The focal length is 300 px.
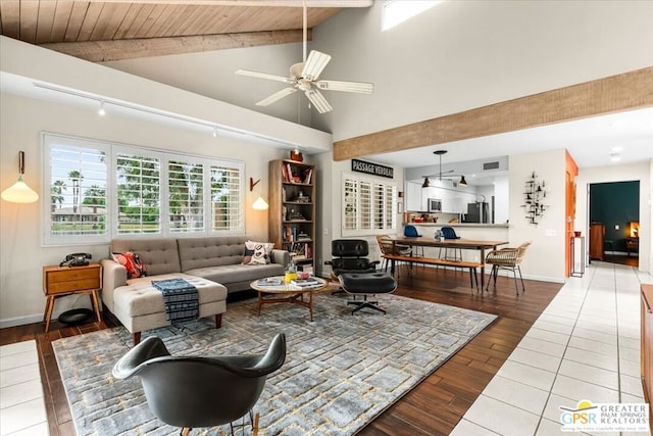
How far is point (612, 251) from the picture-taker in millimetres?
10289

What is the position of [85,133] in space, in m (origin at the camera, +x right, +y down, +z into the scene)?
(-3.14, -1.10, 3.93)

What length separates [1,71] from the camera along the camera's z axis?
9.64 ft

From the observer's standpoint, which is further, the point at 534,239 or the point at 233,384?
the point at 534,239

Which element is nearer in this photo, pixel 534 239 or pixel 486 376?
pixel 486 376

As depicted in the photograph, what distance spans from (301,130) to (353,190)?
1832 millimetres

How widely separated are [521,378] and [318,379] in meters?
1.60

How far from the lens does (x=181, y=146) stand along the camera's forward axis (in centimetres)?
484

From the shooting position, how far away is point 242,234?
5625 millimetres

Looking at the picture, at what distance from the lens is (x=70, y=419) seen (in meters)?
1.90

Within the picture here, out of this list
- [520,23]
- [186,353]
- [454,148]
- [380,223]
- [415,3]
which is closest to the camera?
[186,353]

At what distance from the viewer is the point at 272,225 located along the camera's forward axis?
5871 mm

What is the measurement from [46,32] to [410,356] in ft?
17.1

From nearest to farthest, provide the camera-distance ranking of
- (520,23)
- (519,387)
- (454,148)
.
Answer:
(519,387) < (520,23) < (454,148)

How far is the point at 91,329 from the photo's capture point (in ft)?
11.3

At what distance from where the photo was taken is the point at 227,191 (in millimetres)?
5434

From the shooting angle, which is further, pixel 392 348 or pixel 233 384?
pixel 392 348

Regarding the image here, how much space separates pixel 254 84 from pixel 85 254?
3.93 metres

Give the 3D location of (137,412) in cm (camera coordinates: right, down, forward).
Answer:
(-121, 124, 193)

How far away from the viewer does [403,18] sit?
5.17 metres

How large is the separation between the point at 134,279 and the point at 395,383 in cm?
336

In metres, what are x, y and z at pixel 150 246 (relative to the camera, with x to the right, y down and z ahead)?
(-2.50, 0.41, 4.29)

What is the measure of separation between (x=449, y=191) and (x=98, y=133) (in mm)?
9347
